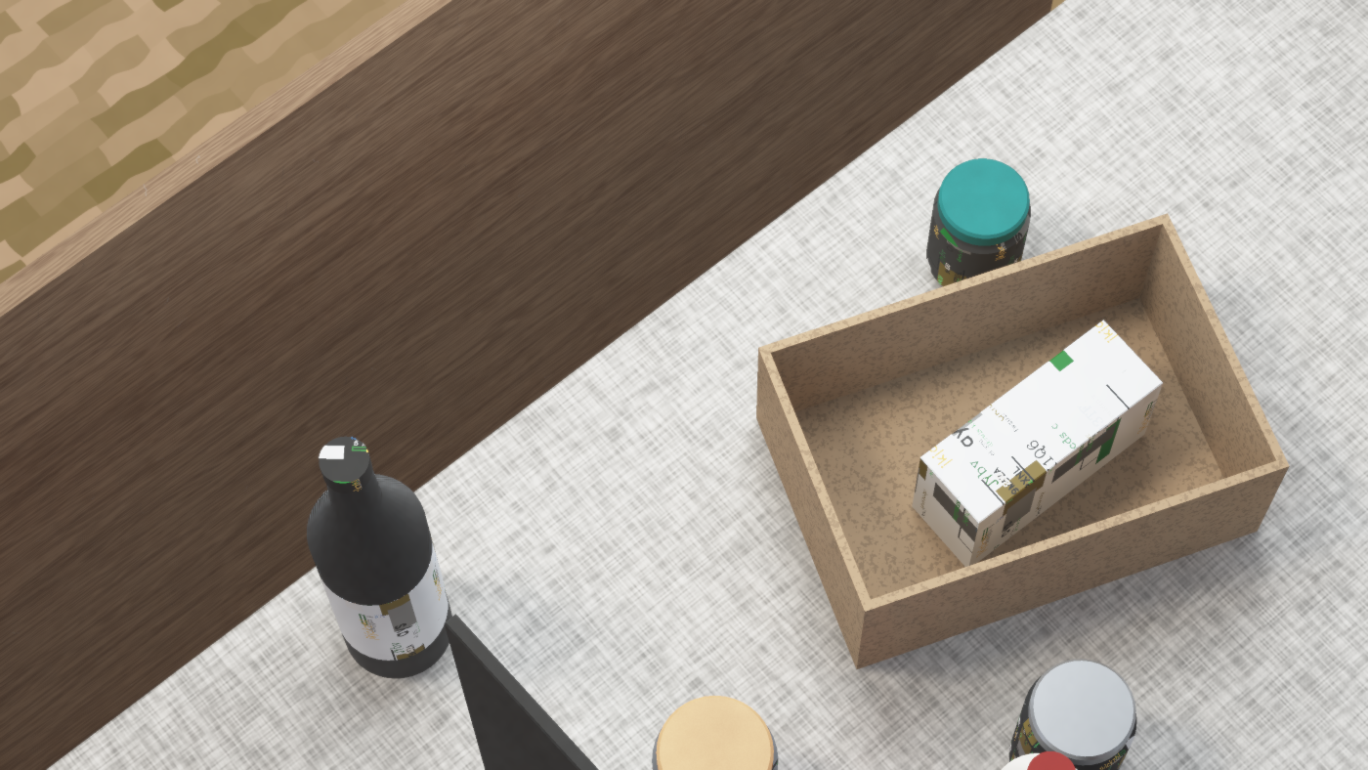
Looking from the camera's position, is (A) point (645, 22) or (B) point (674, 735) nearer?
(B) point (674, 735)

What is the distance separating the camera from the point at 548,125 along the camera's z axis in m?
2.149

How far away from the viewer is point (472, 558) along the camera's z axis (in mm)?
1928

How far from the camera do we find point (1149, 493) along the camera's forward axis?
193.9 cm

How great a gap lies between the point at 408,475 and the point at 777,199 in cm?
43.7

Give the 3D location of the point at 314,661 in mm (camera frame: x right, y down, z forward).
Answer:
(-255, 190, 1899)

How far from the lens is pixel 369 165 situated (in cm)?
199.9

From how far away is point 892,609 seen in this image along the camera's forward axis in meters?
1.798

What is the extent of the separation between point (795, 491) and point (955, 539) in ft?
0.376

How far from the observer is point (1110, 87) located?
2.076m

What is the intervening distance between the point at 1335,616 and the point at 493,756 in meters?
0.635

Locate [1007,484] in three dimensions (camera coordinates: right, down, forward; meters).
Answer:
(0.217, 0.066, 1.845)

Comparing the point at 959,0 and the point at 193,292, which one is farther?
the point at 959,0

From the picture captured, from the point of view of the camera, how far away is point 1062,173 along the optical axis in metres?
2.047

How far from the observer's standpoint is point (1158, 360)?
1981 millimetres

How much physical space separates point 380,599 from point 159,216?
31.3 centimetres

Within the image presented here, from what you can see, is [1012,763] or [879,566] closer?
[1012,763]
